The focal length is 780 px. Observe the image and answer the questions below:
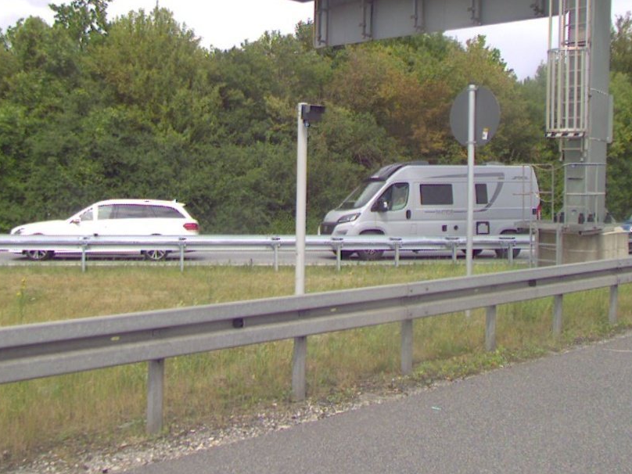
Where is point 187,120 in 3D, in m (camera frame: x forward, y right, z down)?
(28.42, -4.83, -4.18)

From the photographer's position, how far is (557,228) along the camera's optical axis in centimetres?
1497

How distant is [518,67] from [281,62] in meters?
9.92

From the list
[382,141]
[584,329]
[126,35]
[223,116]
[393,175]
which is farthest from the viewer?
[382,141]

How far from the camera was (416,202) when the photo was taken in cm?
2054

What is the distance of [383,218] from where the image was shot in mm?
20225

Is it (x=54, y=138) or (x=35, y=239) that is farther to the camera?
(x=54, y=138)

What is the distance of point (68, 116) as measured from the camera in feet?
88.3

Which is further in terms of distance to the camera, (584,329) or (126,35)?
(126,35)

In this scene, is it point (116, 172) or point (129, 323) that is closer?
point (129, 323)

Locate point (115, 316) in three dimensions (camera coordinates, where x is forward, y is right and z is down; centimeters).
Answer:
(955, -252, 96)

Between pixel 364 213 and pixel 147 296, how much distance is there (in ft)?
30.5

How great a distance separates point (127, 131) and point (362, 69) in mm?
11387

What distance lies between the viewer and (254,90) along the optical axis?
3223cm

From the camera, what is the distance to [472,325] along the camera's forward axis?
8874 mm

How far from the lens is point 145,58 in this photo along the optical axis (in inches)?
1114

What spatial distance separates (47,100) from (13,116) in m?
1.96

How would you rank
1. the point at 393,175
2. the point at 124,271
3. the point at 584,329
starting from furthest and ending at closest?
the point at 393,175, the point at 124,271, the point at 584,329

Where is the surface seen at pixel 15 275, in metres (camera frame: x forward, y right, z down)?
(13.69, -5.48, 0.69)

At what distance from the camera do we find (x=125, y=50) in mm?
28817

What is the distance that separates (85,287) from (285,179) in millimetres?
16619

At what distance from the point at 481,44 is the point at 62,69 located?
18.0m

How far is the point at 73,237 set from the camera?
1562 cm
